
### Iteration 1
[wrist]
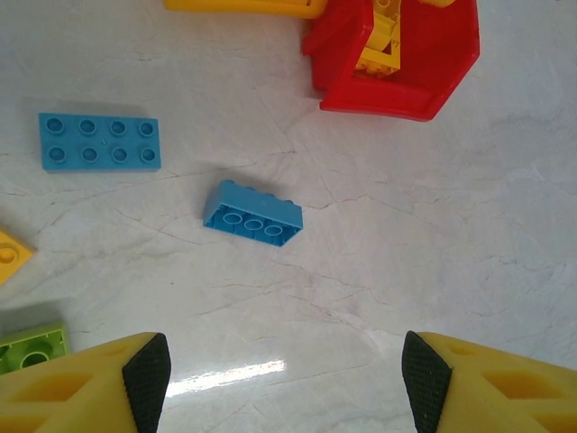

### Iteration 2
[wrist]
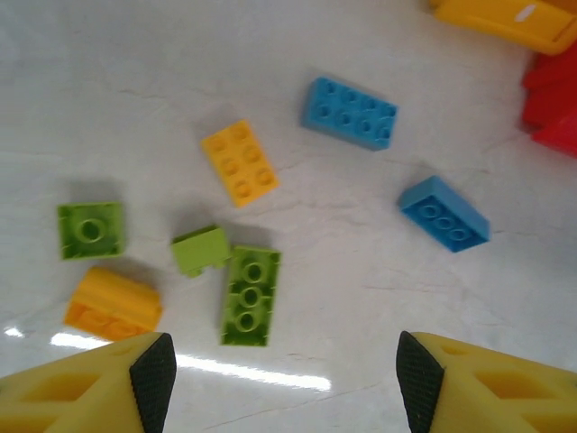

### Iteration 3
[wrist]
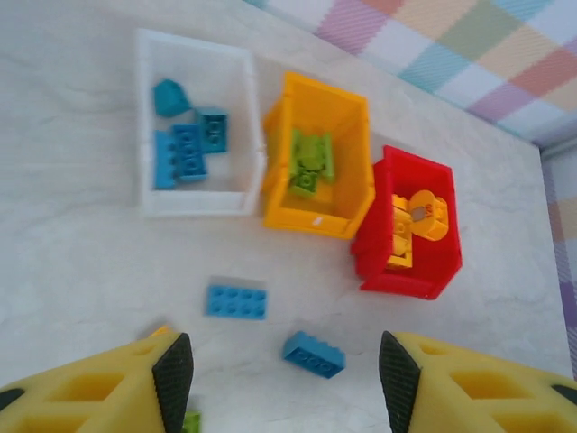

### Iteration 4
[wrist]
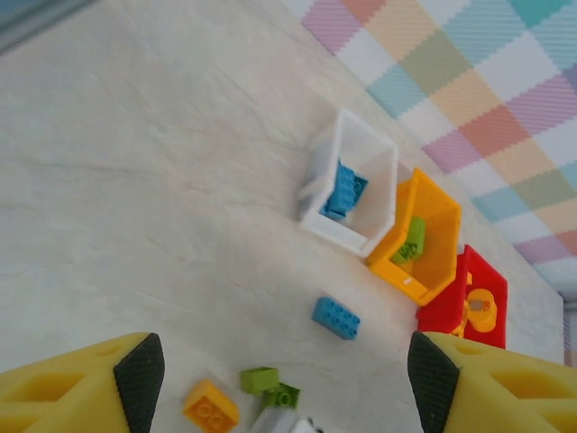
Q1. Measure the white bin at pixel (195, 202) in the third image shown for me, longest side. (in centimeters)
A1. 18.6 centimeters

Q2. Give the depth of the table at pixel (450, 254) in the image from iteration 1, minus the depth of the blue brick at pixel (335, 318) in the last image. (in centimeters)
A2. -8.2 centimeters

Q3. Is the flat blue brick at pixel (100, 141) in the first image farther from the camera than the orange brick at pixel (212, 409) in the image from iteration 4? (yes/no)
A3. no

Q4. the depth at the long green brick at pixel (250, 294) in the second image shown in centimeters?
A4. 23.0 centimeters

